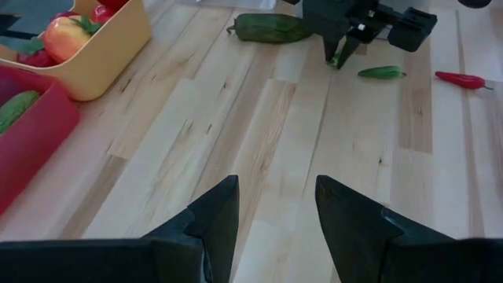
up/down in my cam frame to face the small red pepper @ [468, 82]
Up from the camera's view.

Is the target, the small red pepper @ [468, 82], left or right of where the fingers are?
Right, as far as I can tell.

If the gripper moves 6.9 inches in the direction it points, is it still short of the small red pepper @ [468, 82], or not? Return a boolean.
true

